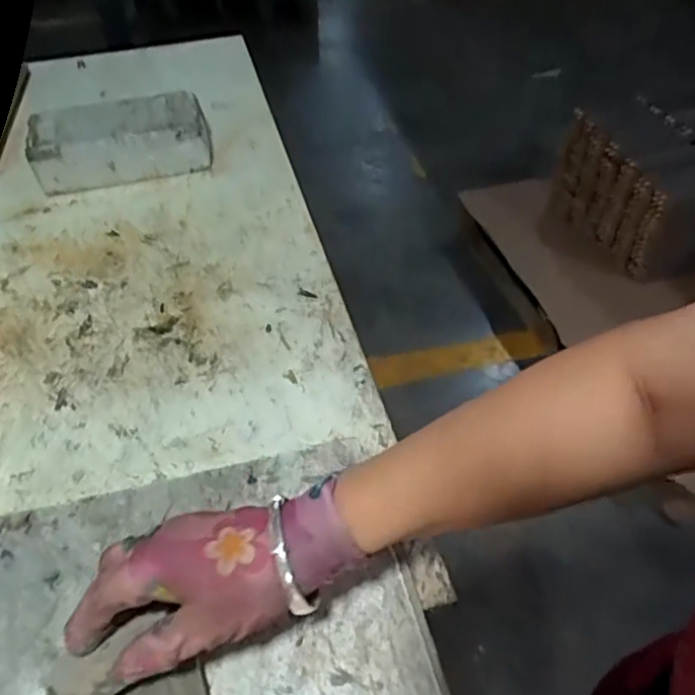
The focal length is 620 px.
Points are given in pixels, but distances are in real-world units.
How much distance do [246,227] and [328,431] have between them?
0.322m

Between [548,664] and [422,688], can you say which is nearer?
[422,688]

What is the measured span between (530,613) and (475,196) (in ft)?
4.549

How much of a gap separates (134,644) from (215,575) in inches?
2.38

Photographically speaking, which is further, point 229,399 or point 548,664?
point 548,664

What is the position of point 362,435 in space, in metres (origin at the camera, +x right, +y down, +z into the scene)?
(0.012, 0.072, 0.509)

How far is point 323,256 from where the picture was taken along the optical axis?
0.692 meters

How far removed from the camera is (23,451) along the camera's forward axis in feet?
1.673

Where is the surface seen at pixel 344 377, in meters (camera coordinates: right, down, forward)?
(-0.002, 0.027, 0.560)

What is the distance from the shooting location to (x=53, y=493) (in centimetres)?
48.3

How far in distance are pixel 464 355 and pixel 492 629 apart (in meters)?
0.807

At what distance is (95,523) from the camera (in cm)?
44.4

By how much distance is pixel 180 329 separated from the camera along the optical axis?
2.001ft

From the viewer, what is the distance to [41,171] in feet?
2.514

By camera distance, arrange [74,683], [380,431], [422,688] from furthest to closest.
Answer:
1. [380,431]
2. [422,688]
3. [74,683]

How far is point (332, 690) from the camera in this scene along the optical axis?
14.36 inches

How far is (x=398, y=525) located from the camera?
32.6 centimetres

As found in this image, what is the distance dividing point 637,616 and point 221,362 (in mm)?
1023

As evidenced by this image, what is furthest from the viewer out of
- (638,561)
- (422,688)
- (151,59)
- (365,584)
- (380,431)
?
(638,561)

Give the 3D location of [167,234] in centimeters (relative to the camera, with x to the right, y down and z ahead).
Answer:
(-21.3, -13.4, 73.8)

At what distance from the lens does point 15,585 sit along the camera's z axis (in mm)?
414

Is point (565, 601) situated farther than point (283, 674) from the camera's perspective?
Yes

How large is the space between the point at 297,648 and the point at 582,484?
7.85 inches
